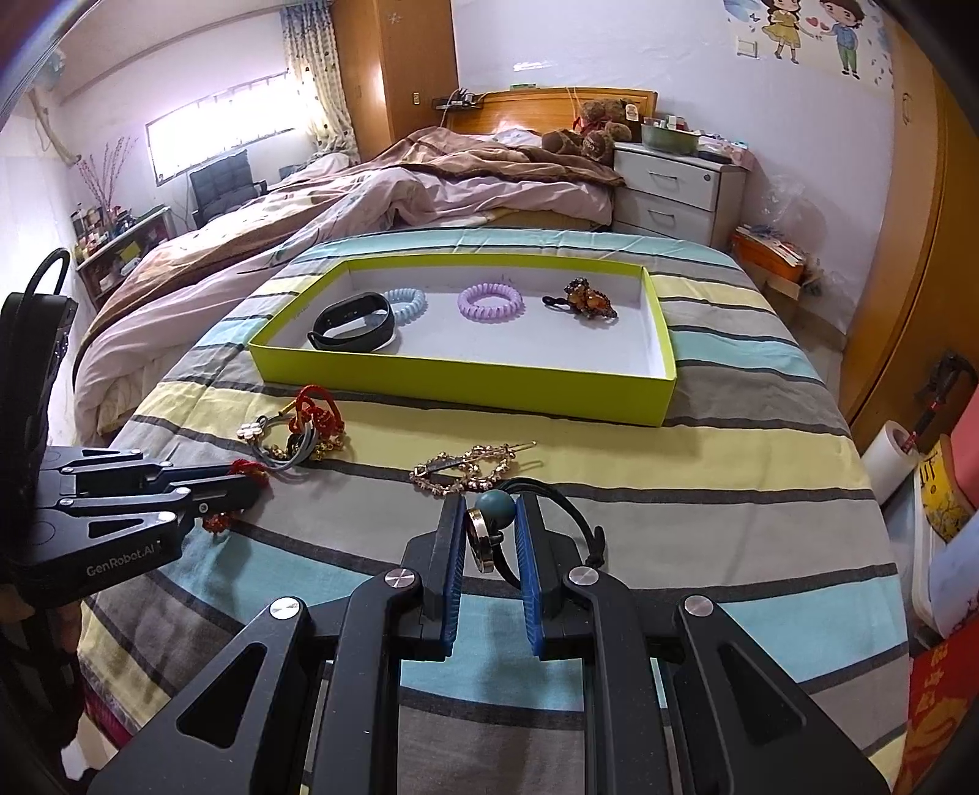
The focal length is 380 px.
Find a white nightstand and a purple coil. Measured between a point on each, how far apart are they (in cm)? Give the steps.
White nightstand: pixel (678, 197), depth ≈ 97.3 cm
Purple coil: pixel (470, 310), depth ≈ 28.0 cm
Offset in the image plane ≈ 89.4 cm
Depth offset = 97.3 − 28.0 = 69.3 cm
Straight-line distance = √(offset in the image plane² + depth offset²) = √(89.4² + 69.3²) = 113.1 cm
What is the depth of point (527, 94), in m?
1.499
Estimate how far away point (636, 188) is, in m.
1.063
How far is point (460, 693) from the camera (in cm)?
10.8
